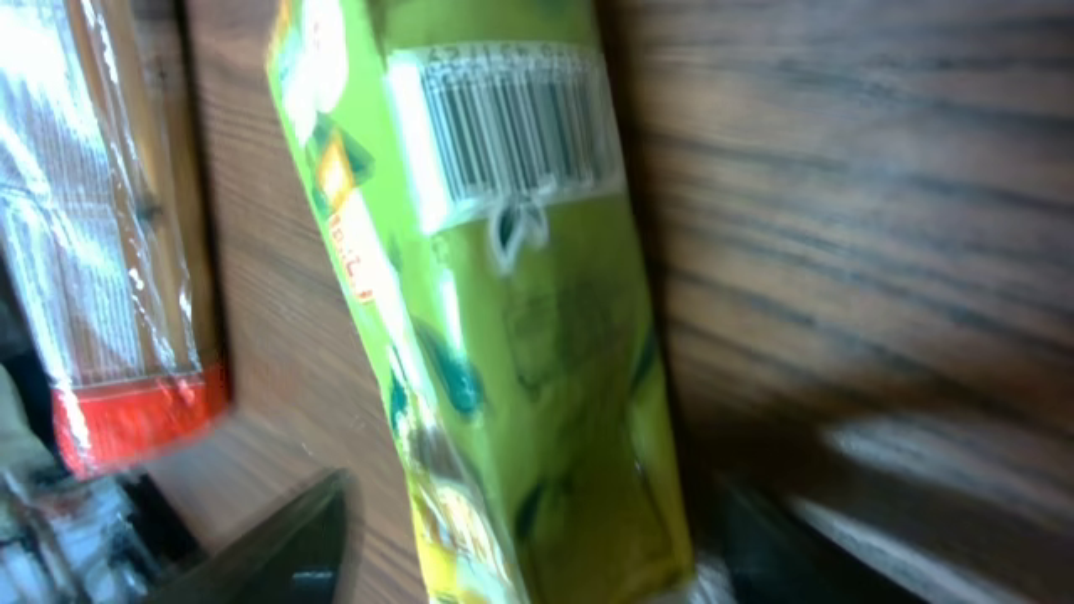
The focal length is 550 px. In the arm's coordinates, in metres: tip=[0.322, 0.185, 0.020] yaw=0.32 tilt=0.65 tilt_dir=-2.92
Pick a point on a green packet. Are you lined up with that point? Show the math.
Green packet: at (442, 94)
Where the gripper would land if it went straight down: (531, 499)
Offset right in the image ≈ -0.011 m
Offset up in the image ≈ 0.066 m
Image right, in the arm's axes = (cos(yaw), sin(yaw)) = (cos(0.32), sin(0.32)) = (0.949, 0.315)
Image up, in the arm's axes = (-sin(yaw), cos(yaw)) = (-0.315, 0.949)
Move = offset right · image right + offset up · image up = -0.011 · (0.949, 0.315) + 0.066 · (-0.315, 0.949) = (-0.031, 0.059) m
Goal = tip + move = (0.322, 0.185) + (-0.031, 0.059) = (0.291, 0.244) m
Length of the move = √((-0.031)² + 0.059²) = 0.067 m
Lined up (within 0.02 m)? 0.067 ≥ 0.02, so no
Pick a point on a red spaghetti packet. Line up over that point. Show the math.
Red spaghetti packet: at (125, 420)
Where the gripper would land if it went straight down: (531, 499)
Offset right in the image ≈ -0.215 m
Offset up in the image ≈ -0.068 m (measured in the arm's xy plane; from this camera angle, the point appears above the landing spot)
Image right, in the arm's axes = (cos(yaw), sin(yaw)) = (cos(0.32), sin(0.32)) = (0.949, 0.315)
Image up, in the arm's axes = (-sin(yaw), cos(yaw)) = (-0.315, 0.949)
Move = offset right · image right + offset up · image up = -0.215 · (0.949, 0.315) + (-0.068) · (-0.315, 0.949) = (-0.183, -0.132) m
Goal = tip + move = (0.322, 0.185) + (-0.183, -0.132) = (0.139, 0.053) m
Length of the move = √((-0.183)² + (-0.132)²) = 0.226 m
Lined up before moving (within 0.02 m)? 0.226 ≥ 0.02, so no
